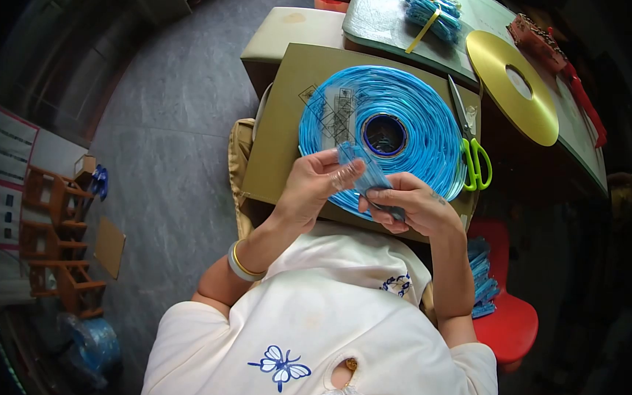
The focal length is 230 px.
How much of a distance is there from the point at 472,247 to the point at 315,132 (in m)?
0.556

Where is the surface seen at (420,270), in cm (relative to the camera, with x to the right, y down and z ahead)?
(19.3, 13.2, 36.7)

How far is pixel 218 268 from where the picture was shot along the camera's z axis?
27.9 cm

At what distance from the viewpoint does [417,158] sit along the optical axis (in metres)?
0.354

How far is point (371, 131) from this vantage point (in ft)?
1.305

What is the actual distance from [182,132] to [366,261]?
119.9 cm

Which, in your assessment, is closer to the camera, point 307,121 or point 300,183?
point 300,183

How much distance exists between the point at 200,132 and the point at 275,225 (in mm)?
1069

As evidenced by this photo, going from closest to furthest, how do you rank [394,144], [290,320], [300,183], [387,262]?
[290,320]
[300,183]
[387,262]
[394,144]

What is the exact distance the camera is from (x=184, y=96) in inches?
44.46

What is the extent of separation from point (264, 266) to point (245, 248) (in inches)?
1.36

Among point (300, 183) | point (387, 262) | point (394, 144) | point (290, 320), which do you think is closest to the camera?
point (290, 320)

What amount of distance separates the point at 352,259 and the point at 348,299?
4.94 inches

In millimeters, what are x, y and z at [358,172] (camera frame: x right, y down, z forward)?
(42, -25, 223)

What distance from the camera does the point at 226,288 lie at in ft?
0.914

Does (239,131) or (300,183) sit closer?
(300,183)

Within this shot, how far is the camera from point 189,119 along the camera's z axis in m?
1.086

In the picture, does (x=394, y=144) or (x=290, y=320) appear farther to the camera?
(x=394, y=144)

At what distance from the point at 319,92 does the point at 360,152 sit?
0.079m

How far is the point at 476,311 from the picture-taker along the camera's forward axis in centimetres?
46.2

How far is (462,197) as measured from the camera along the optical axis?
1.258 ft

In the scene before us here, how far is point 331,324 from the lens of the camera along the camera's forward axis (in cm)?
19.4

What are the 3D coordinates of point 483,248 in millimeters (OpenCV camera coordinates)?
(514, 152, 536)
